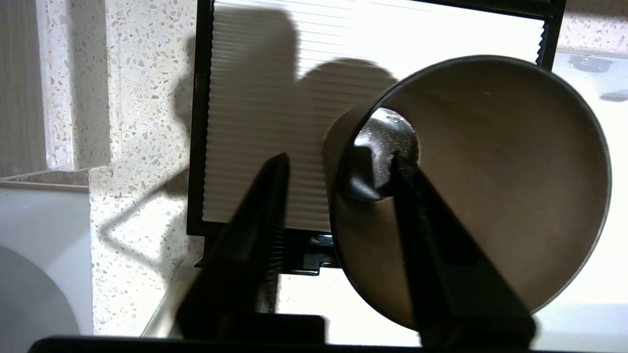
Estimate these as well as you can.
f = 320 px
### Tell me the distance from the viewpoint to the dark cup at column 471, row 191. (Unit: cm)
12.9

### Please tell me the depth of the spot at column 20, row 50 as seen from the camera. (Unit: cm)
18.5

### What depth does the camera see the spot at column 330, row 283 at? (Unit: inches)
11.1

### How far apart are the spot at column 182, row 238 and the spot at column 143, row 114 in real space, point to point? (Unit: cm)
10.4

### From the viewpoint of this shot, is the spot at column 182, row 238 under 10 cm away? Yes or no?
no

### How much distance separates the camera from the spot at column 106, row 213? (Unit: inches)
10.2

